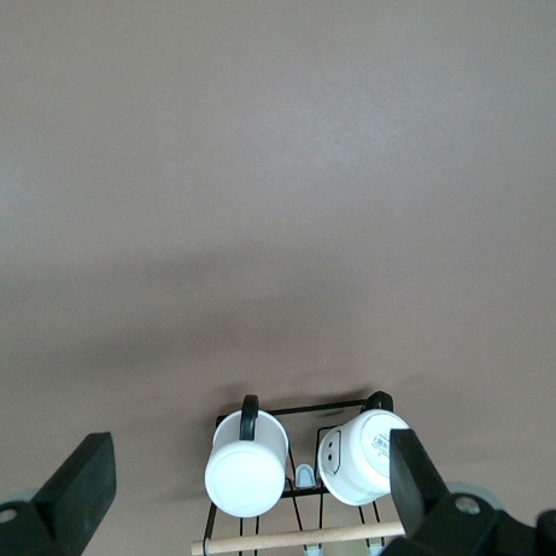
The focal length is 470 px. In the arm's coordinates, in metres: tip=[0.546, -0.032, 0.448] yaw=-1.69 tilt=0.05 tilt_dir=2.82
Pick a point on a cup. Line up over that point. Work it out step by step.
Cup: pixel (247, 460)
Where the gripper would land: (275, 259)
Gap right in the image ≈ -0.031 m
Gap up in the image ≈ -0.198 m
Image right, in the arm's axes = (cos(yaw), sin(yaw)) = (cos(-1.69), sin(-1.69)) = (-0.119, -0.993)
Image up, in the arm's axes = (-sin(yaw), cos(yaw)) = (0.993, -0.119)
Move = gap right × image right + gap up × image up = -0.031 × (-0.119, -0.993) + (-0.198) × (0.993, -0.119) = (-0.193, 0.054) m
Goal = tip + move = (0.546, -0.032) + (-0.193, 0.054) = (0.353, 0.022) m
Distance to move = √((-0.193)² + 0.054²) = 0.200 m
Already lined up (within 0.02 m)? 0.200 ≥ 0.02, so no
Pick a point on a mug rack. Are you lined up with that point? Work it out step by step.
Mug rack: pixel (309, 538)
Where the gripper would land: (275, 259)
Gap right in the image ≈ 0.035 m
Gap up in the image ≈ -0.297 m
Image right, in the arm's axes = (cos(yaw), sin(yaw)) = (cos(-1.69), sin(-1.69)) = (-0.119, -0.993)
Image up, in the arm's axes = (-sin(yaw), cos(yaw)) = (0.993, -0.119)
Move = gap right × image right + gap up × image up = 0.035 × (-0.119, -0.993) + (-0.297) × (0.993, -0.119) = (-0.299, 0.001) m
Goal = tip + move = (0.546, -0.032) + (-0.299, 0.001) = (0.247, -0.031) m
Distance to move = √((-0.299)² + 0.001²) = 0.299 m
Lined up (within 0.02 m)? 0.299 ≥ 0.02, so no
